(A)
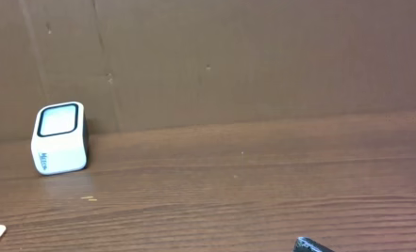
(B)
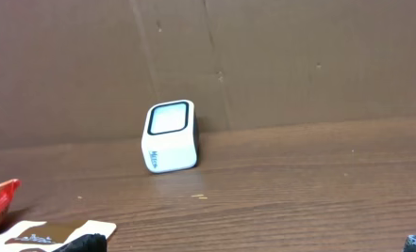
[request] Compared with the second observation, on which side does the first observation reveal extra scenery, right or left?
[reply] Right
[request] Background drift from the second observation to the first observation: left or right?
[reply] Left
